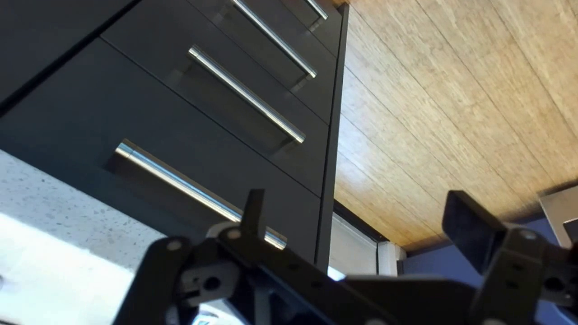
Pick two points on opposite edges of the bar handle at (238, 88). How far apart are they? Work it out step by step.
Actual span ≈ 17.3 cm
Edge pixels: (190, 48), (303, 141)
Apparent span = sqrt((303 - 190)^2 + (141 - 48)^2) = 146 px
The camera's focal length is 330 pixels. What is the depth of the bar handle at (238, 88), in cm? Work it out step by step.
Distance = focal length * actual span / apparent span = 330 * 17.3 / 146 = 39.1 cm
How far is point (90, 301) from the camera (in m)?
0.294
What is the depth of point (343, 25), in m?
0.809
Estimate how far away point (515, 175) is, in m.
1.207
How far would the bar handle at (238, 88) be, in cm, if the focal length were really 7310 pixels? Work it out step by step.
Distance = focal length * actual span / apparent span = 7310 * 17.3 / 146 = 866.2 cm
